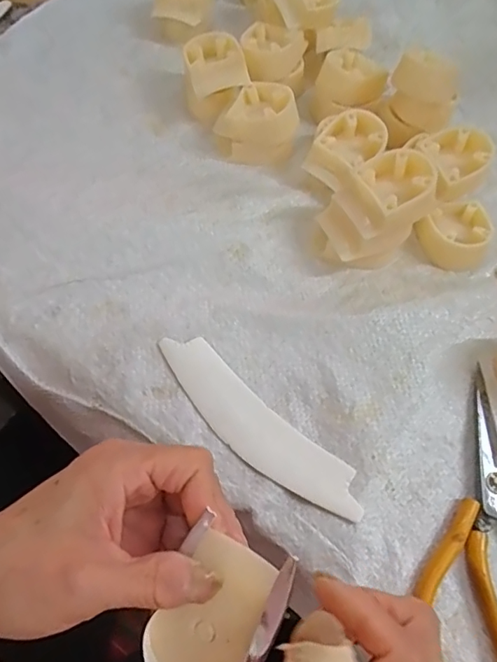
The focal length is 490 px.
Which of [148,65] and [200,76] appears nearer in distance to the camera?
[200,76]

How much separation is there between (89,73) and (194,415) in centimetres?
33.6

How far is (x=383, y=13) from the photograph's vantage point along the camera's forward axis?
51.2 cm

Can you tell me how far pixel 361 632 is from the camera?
174mm

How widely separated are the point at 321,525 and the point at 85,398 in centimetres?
16.4

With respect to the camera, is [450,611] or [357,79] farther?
[357,79]

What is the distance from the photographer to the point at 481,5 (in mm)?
515

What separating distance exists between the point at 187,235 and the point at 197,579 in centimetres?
23.3

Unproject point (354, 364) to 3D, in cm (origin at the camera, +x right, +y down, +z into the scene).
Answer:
(6.9, 2.2, 32.0)

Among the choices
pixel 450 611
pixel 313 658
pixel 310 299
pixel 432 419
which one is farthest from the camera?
pixel 310 299

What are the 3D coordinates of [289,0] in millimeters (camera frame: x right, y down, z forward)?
(35, -286, 426)

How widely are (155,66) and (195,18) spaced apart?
2.35 inches

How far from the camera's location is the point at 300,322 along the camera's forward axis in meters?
0.336

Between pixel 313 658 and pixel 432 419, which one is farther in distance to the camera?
pixel 432 419

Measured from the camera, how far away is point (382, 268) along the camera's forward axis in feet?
1.198

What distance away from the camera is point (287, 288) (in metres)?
0.350

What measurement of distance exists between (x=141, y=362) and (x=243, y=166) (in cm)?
18.5

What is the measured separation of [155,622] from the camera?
0.670 feet

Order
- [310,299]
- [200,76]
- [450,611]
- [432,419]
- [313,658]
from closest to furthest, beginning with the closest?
[313,658] → [450,611] → [432,419] → [310,299] → [200,76]

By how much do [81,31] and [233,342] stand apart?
351 mm

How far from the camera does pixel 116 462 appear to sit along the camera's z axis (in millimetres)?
200

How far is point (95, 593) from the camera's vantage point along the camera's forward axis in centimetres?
17.7

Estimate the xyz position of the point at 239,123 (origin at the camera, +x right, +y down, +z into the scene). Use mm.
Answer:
(-7, -160, 381)
